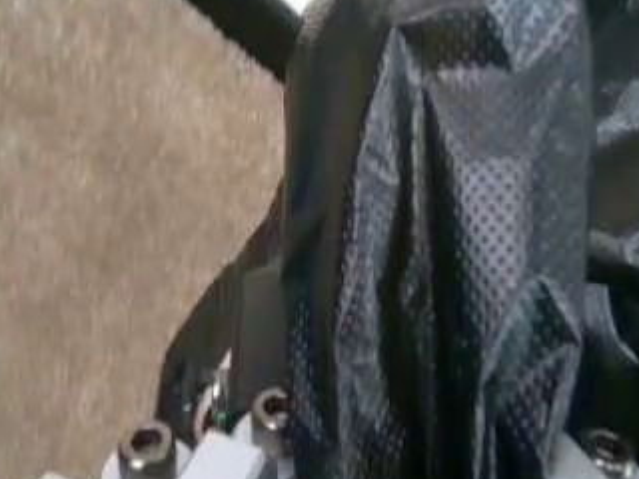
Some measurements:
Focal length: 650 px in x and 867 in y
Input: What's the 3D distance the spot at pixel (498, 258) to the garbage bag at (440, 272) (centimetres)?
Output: 0.7 centimetres.
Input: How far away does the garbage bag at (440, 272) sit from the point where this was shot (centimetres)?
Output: 8.1 centimetres.
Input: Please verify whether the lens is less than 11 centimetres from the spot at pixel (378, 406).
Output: Yep.
